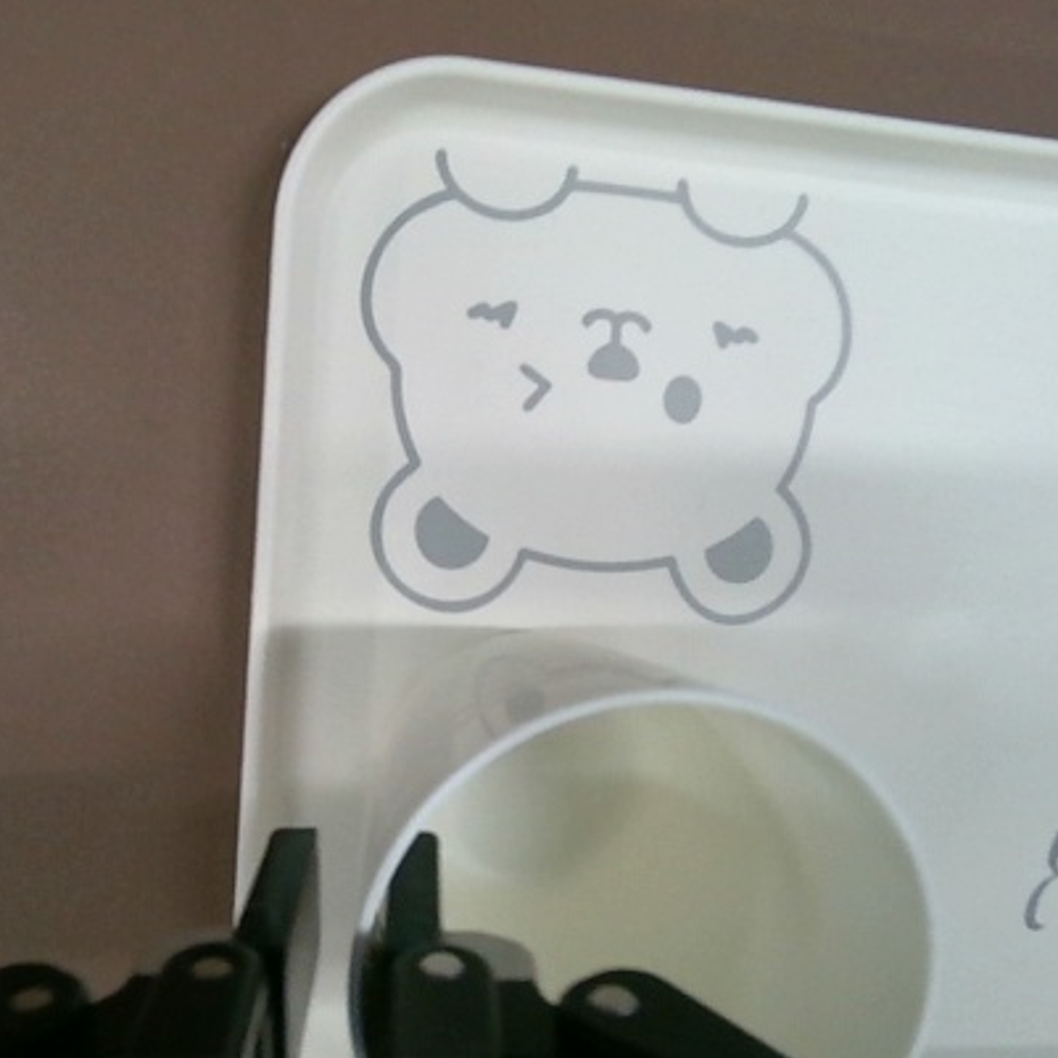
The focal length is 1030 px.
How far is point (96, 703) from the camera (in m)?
0.201
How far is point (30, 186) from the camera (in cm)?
19.2
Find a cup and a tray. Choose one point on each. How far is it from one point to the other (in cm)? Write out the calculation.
Cup: pixel (631, 819), depth ≈ 20.9 cm
Tray: pixel (895, 465), depth ≈ 22.0 cm
Offset in the image plane ≈ 9.4 cm
Depth offset = 22.0 - 20.9 = 1.1 cm
Distance = √(offset in the image plane² + depth offset²) = √(9.4² + 1.1²) = 9.5 cm
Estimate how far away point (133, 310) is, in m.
0.197
